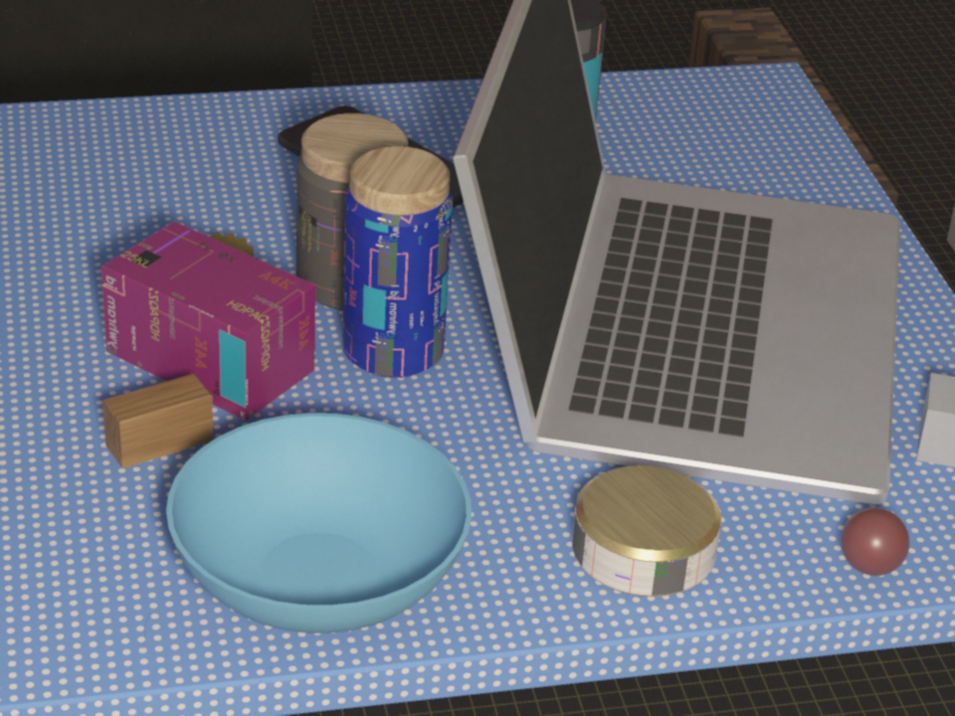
The 3D distance between the can at [646, 531] and the ball at [874, 541] comes to 0.13 m.
Taking depth into account, the bowl at [318, 520] and the block at [158, 421] are 0.12 m apart.
A straight line from pixel [666, 331] to pixel [13, 391] would be 0.43 m long.
The segment joining pixel [923, 138] and pixel [114, 417] has a length of 2.47 m.
The straight-line distance between pixel [783, 351] and pixel [290, 197] is 0.39 m.
From the lens, the bowl at [318, 520] is about 1.26 m away.
